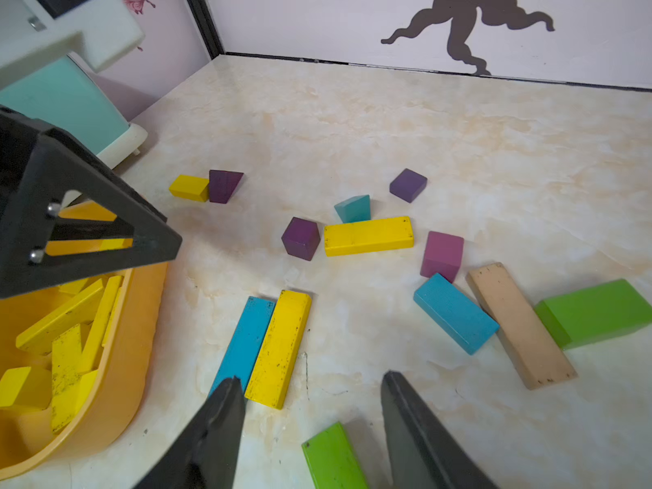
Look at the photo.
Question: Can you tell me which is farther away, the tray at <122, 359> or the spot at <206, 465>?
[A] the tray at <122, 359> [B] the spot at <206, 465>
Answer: [A]

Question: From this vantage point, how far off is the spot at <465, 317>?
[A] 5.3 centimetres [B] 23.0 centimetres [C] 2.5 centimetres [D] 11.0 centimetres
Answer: [B]

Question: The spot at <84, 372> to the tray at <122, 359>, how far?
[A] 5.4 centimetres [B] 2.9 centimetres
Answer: [A]

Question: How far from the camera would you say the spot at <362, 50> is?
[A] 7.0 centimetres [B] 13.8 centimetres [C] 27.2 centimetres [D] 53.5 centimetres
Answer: [D]

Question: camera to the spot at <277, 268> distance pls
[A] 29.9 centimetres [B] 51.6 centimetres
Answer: [A]

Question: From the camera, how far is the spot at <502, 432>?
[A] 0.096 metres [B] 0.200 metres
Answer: [B]

